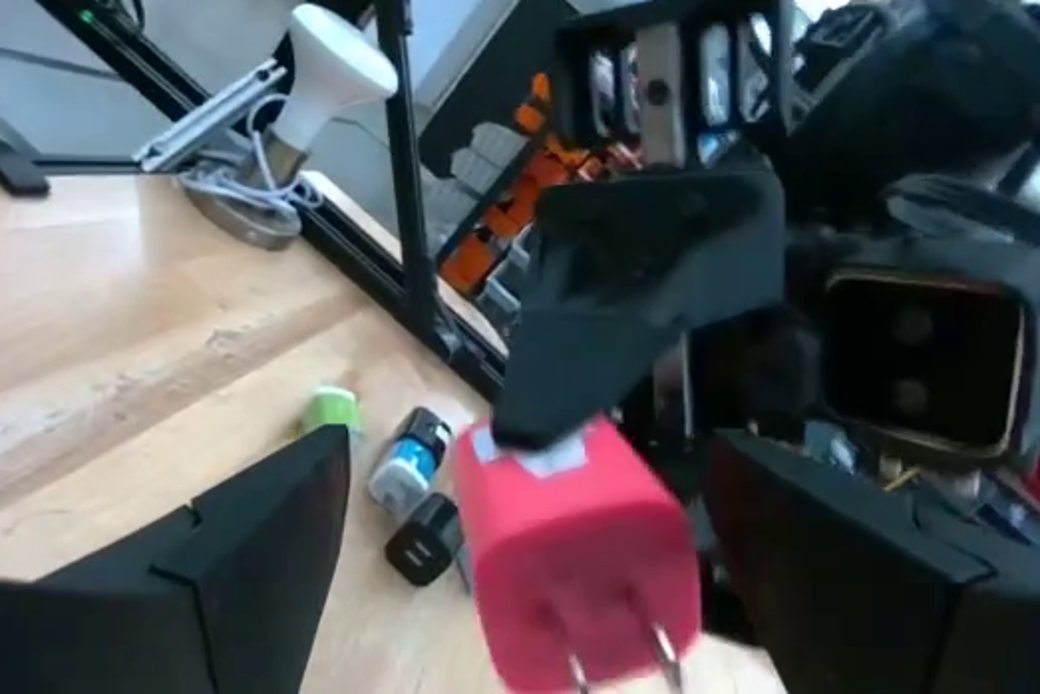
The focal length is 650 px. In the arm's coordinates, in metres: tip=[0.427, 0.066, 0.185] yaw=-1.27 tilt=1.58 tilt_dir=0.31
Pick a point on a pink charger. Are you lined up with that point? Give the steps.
Pink charger: at (573, 521)
Where the gripper would land if lowered vertically: (505, 466)
Offset right in the picture: about 0.007 m
Offset up in the picture: about -0.016 m
Picture right, in the arm's axes = (cos(yaw), sin(yaw)) = (cos(-1.27), sin(-1.27)) = (0.296, -0.955)
Picture up, in the arm's axes = (-sin(yaw), cos(yaw)) = (0.955, 0.296)
Move = offset right * picture right + offset up * picture up = 0.007 * (0.296, -0.955) + (-0.016) * (0.955, 0.296) = (-0.013, -0.011) m
New position = tip + move = (0.427, 0.066) + (-0.013, -0.011) = (0.414, 0.055) m
Length of the move = sqrt((-0.013)^2 + (-0.011)^2) = 0.017 m
Lined up (within 0.02 m)? 0.017 < 0.02, so yes
